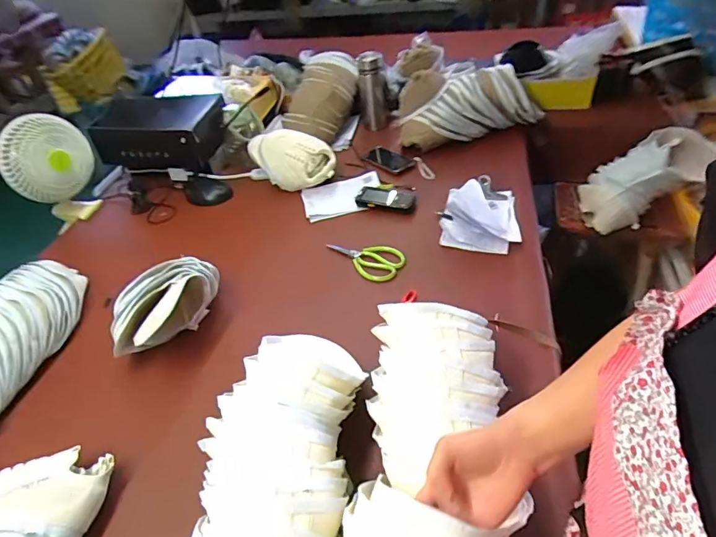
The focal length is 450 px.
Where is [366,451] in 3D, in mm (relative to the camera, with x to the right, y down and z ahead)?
(13, 257, 624)

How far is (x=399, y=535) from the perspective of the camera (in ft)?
1.433

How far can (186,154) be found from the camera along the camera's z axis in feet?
3.983

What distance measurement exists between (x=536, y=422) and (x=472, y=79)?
3.201ft

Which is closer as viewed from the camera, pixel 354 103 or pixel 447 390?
pixel 447 390

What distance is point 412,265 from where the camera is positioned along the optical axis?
0.974m

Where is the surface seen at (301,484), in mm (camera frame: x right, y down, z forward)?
(-64, 244, 503)

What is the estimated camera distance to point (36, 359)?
0.806m

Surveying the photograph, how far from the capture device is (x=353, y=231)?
1068 millimetres

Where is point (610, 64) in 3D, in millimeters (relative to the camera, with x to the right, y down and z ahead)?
(746, -603, 1318)

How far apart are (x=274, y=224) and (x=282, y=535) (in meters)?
0.749

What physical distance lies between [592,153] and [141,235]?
1313 mm

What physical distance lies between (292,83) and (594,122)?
3.101ft

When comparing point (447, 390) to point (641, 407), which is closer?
point (641, 407)

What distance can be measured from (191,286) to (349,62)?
952mm

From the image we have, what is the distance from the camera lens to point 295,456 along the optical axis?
528 mm

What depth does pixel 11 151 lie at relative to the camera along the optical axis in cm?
103.1

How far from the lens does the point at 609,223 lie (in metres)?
1.162

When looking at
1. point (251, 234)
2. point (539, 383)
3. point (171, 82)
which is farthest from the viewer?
point (171, 82)

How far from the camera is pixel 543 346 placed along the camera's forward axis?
2.487 ft

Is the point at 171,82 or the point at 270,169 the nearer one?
the point at 270,169

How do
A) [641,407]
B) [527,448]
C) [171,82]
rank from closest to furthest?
[641,407]
[527,448]
[171,82]

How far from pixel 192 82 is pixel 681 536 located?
1.718m
